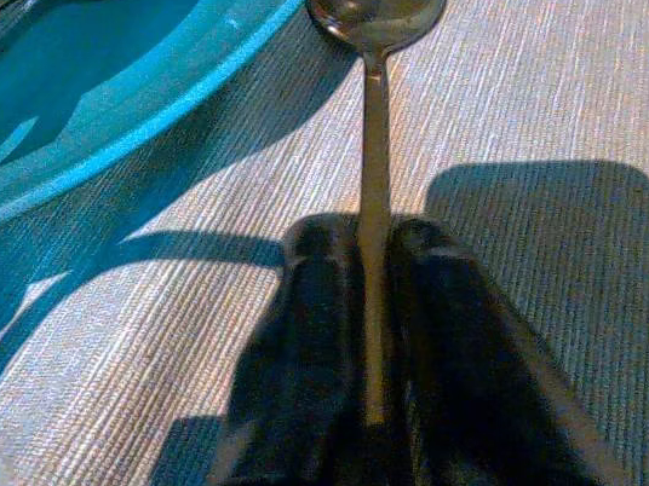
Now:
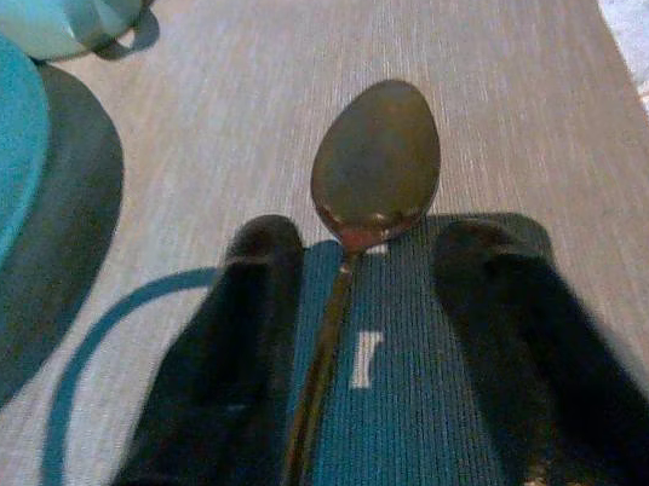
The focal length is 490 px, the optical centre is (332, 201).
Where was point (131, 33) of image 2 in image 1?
out of view
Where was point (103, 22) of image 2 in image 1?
out of view
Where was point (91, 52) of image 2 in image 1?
out of view
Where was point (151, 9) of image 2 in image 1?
out of view
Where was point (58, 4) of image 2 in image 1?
out of view
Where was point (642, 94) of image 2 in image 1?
out of view
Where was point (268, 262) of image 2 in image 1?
on the gripper
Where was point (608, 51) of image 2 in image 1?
out of view
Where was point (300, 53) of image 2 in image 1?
out of view
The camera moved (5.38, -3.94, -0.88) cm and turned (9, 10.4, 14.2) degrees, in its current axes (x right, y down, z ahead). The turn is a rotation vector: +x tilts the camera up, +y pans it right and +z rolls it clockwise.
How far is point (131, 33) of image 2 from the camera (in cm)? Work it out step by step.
Match in image 1: out of view, so can't triangulate
Estimated depth ~ 22.0 cm
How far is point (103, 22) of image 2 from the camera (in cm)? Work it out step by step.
Match in image 1: out of view, so can't triangulate
Estimated depth ~ 20.7 cm
